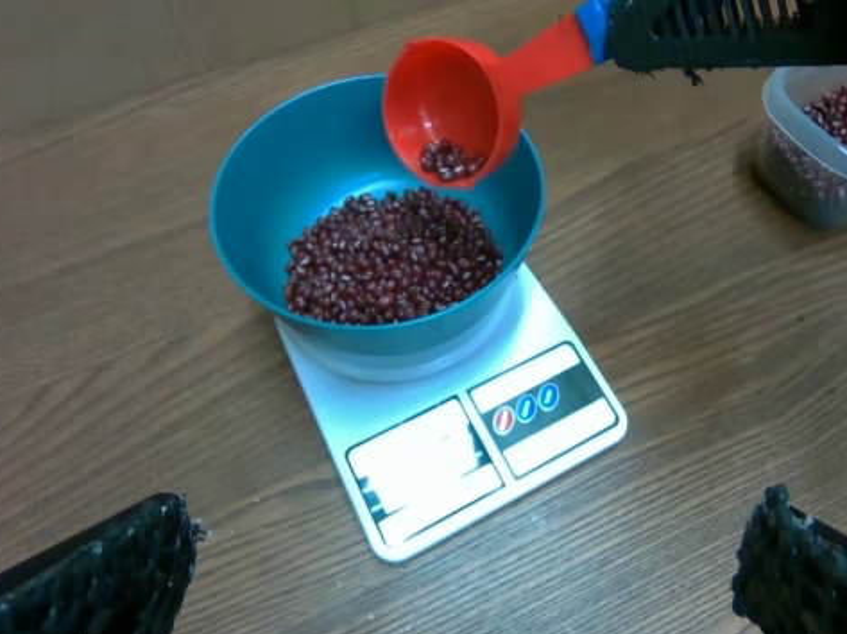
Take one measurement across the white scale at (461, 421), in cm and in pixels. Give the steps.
Physical span ≈ 15.1 cm
Edge pixels: (328, 446), (574, 332)
Span in pixels = sqrt((574 - 328)^2 + (446 - 332)^2) = 271 px
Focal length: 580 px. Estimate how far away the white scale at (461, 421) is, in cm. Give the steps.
Depth = focal length * physical span / span in pixels = 580 * 15.1 / 271 = 32.3 cm
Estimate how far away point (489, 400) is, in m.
0.32
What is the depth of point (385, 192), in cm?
36.9
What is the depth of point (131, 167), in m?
0.45
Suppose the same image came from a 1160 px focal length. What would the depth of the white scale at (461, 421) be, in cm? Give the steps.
Depth = focal length * physical span / span in pixels = 1160 * 15.1 / 271 = 64.6 cm
